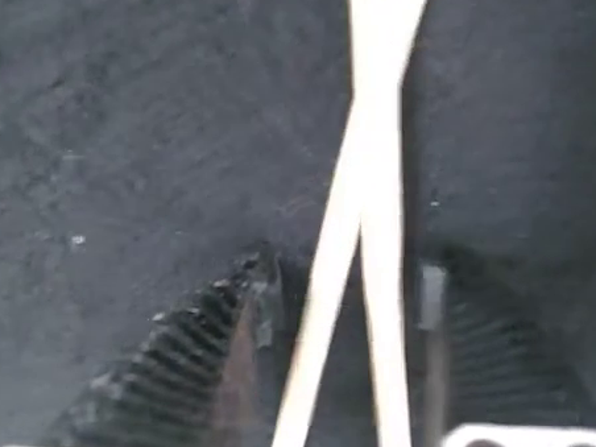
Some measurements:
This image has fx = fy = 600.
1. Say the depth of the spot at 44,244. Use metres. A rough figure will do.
approximately 0.11 metres
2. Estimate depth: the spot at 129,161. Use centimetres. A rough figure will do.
approximately 11 centimetres
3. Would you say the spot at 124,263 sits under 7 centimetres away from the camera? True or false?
false
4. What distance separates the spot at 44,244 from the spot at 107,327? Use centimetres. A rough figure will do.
approximately 2 centimetres
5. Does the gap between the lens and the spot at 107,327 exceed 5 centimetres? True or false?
true
